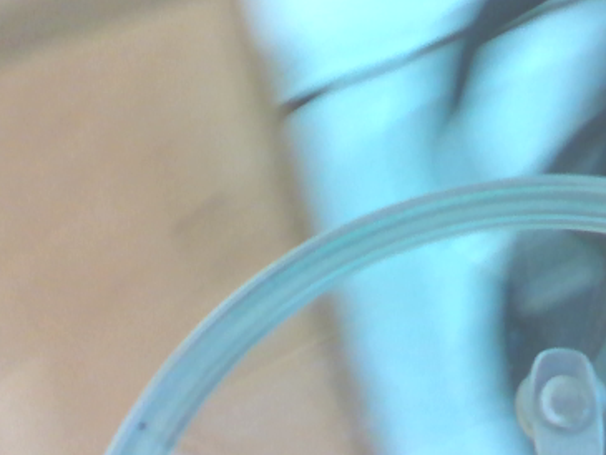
Operator: Report the depth value at the spot at pixel (x=316, y=344).
Robot: 34.0 cm
Operator: The spot at pixel (x=316, y=344) from the spot at pixel (x=256, y=213), distance?
Robot: 5.0 cm
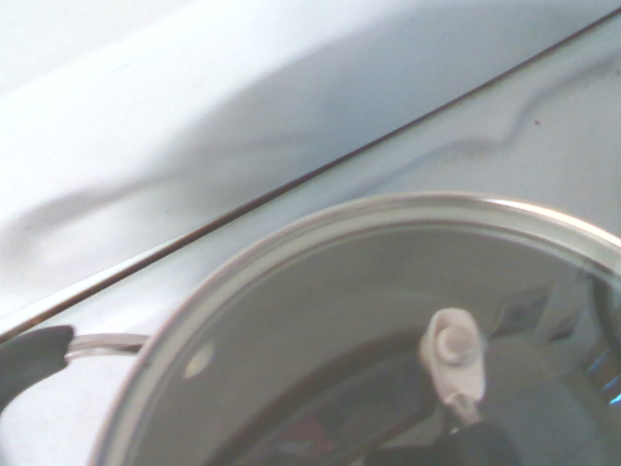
Operator: Report the depth value at the spot at pixel (x=532, y=178).
Robot: 28.6 cm
Operator: The spot at pixel (x=548, y=63) from the spot at pixel (x=454, y=137), distance?
Robot: 4.9 cm
